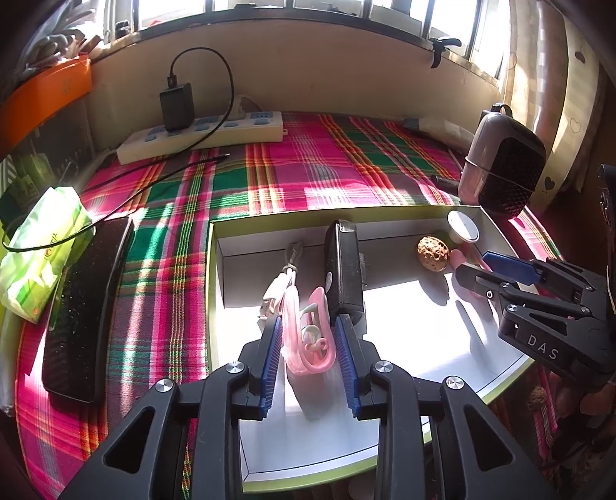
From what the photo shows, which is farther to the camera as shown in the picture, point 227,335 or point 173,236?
point 173,236

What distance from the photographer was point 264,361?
81 mm

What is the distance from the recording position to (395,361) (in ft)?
0.42

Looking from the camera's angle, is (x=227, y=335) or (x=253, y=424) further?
(x=227, y=335)

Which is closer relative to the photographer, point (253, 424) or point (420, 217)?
point (253, 424)

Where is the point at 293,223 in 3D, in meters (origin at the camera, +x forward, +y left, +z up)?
(0.157, 0.010, 0.025)

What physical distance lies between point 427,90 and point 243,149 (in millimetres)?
424

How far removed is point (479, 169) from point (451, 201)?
59mm

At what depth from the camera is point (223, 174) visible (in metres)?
0.23

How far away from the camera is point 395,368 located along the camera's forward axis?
0.248 ft

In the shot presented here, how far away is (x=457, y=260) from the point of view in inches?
6.70

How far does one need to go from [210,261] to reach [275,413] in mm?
90

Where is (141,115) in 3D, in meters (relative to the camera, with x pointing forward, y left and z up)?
(0.299, 0.313, 0.275)

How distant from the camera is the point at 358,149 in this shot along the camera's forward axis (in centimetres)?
30.7

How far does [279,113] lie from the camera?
0.31 meters

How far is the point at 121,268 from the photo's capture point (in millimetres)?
148

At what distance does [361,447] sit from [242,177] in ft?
0.83

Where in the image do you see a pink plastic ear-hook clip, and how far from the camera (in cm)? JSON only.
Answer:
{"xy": [308, 339], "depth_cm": 11.5}
